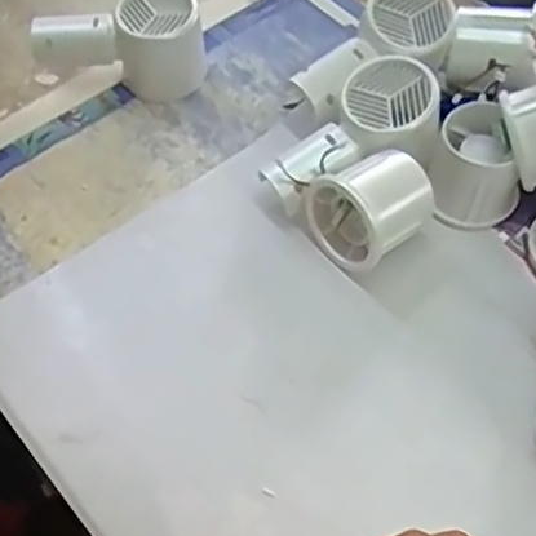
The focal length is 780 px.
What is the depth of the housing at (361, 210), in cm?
45.0
